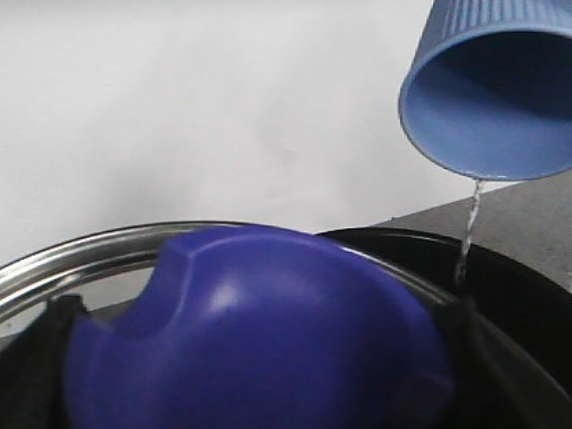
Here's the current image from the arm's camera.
1. So is point <387, 230> further from the camera than 70 cm, would you say?
Nope.
2. What distance is point <184, 142> from the camera at?
About 51 cm.
3. Can the camera see the tilted pale blue ribbed cup right now?
Yep.
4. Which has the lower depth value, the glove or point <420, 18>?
I'd need a view that shows the glove, and this one doesn't.
